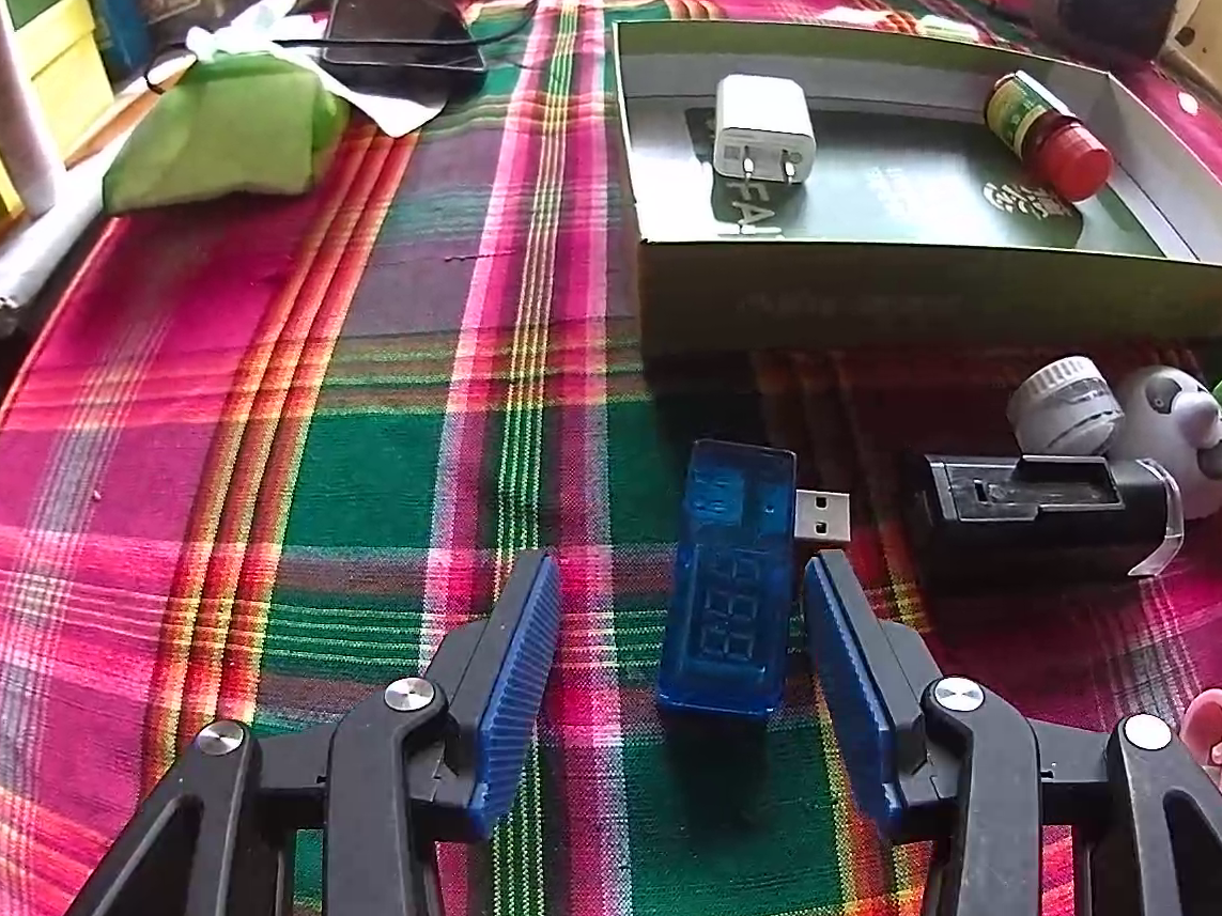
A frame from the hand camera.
Which is safer from a crop that removes the top part of the photo, the blue USB meter or the white charger? Answer: The blue USB meter
If the plaid cloth seen at (252, 485) were shoved to the left across the picture, would it head toward the middle or the edge? Answer: The edge
Imagine looking back at the camera from the far side of the scene. Would the blue USB meter be on your right or left compared to the red-capped bottle seen at (1049, 135)? Answer: Right
After a 180-degree roll of the camera about its lens axis, is the red-capped bottle seen at (1049, 135) pictured to the left or right of the white charger? Answer: Left
If someone denied that the blue USB meter is nearer the camera than the white charger, would they be wrong or right? Answer: Wrong
When the plaid cloth seen at (252, 485) is dragged toward the photo's centre, which side of it trails, left or right? Answer: Left
